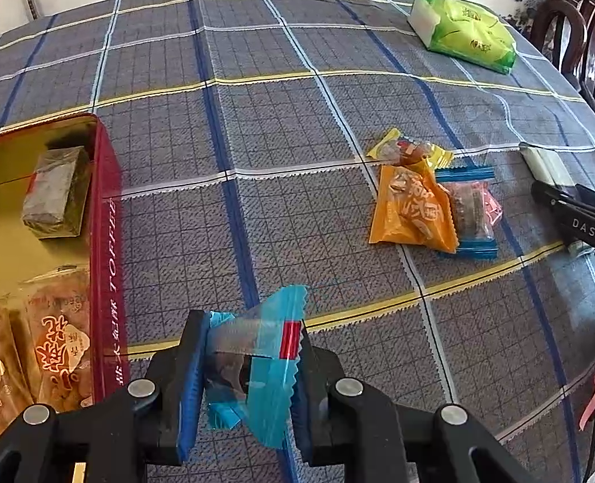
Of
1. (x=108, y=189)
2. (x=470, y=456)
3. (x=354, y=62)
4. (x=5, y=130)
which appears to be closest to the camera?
(x=470, y=456)

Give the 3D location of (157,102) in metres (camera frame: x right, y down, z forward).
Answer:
(-0.115, -0.117, 0.262)

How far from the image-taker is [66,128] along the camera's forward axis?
0.610ft

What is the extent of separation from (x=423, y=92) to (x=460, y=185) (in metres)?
0.15

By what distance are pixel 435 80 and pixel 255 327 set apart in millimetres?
349

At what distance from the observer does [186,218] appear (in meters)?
0.21

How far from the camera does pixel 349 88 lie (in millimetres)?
296

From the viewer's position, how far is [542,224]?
0.26 m

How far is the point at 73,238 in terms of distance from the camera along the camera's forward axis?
0.20 metres

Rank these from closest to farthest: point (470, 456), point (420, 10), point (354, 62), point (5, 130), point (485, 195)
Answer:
1. point (470, 456)
2. point (485, 195)
3. point (5, 130)
4. point (354, 62)
5. point (420, 10)

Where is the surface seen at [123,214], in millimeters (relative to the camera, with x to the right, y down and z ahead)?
(-112, -17, 208)

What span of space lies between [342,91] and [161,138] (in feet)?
0.54

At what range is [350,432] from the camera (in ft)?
0.22

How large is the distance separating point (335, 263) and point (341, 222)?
0.03 m

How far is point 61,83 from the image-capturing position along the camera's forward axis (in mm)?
267

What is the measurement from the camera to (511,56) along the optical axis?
0.35 m

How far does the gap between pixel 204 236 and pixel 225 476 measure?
13.9cm

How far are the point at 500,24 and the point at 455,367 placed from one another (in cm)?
43.9

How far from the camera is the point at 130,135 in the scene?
0.786 ft

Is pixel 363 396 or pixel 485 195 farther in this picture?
pixel 485 195

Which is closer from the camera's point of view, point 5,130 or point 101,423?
point 101,423

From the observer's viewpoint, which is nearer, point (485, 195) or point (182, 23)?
point (485, 195)

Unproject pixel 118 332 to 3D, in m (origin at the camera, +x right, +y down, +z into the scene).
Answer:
(-0.090, 0.048, 0.159)
